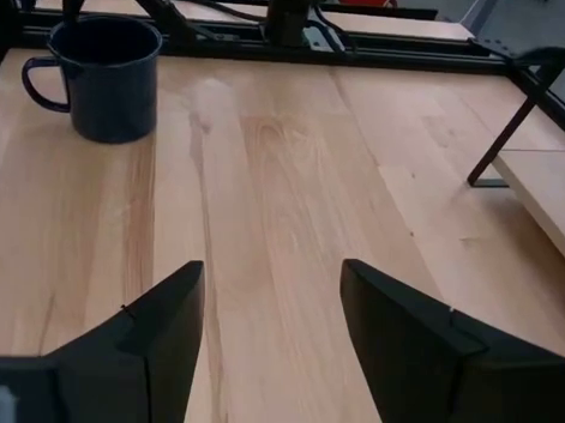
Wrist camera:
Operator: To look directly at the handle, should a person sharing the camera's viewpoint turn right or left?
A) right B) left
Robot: B
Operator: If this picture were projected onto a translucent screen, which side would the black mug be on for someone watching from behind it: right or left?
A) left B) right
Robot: B
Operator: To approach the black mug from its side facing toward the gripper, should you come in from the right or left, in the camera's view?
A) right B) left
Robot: A
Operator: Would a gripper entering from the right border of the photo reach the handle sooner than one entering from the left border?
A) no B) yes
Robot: A
